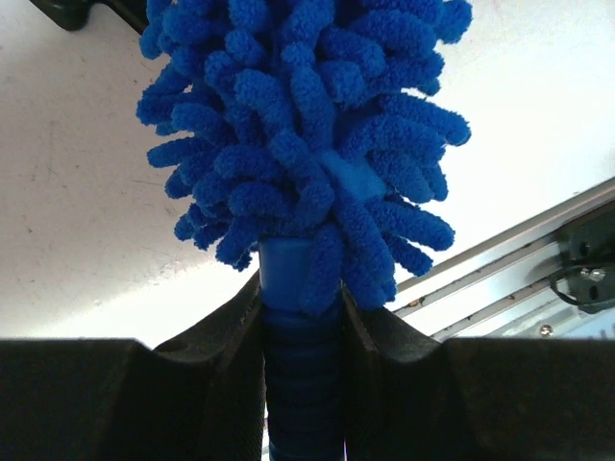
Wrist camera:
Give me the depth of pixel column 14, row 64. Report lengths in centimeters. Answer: 18.3
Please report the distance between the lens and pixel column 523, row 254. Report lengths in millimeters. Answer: 259
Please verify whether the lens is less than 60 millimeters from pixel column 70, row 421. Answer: Yep.
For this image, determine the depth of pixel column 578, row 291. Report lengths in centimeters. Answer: 26.2
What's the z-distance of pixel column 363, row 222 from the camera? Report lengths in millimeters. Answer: 98
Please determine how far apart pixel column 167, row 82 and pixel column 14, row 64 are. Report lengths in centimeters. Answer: 13.1
